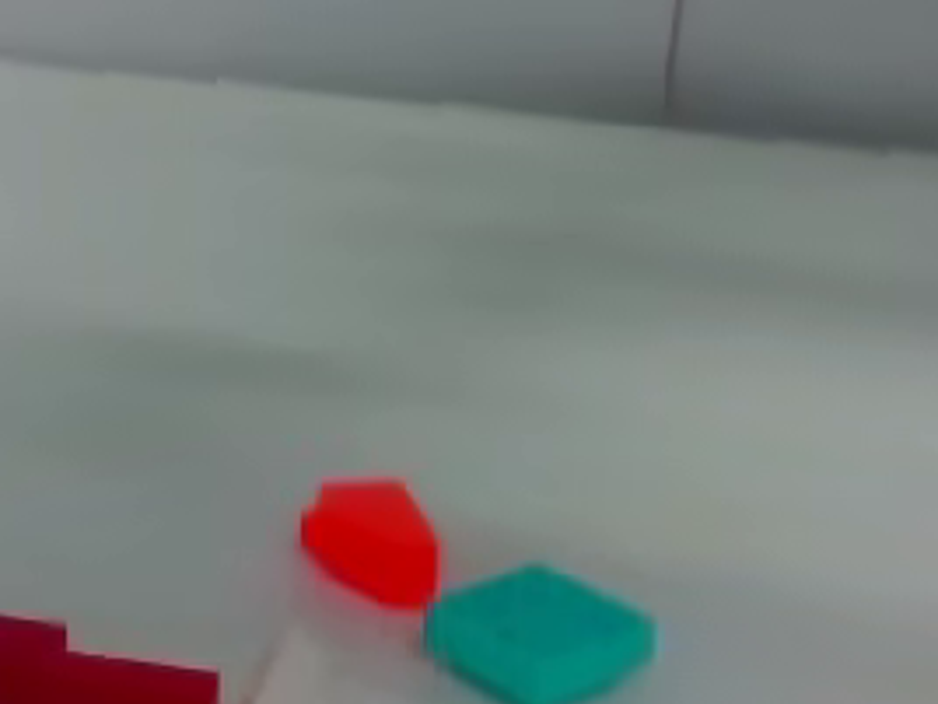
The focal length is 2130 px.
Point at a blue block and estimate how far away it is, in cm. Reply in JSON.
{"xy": [523, 635], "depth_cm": 40.3}
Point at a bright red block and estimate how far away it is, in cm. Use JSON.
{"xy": [369, 530], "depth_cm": 44.3}
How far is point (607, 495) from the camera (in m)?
0.500
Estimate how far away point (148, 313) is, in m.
0.611
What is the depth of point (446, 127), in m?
0.828
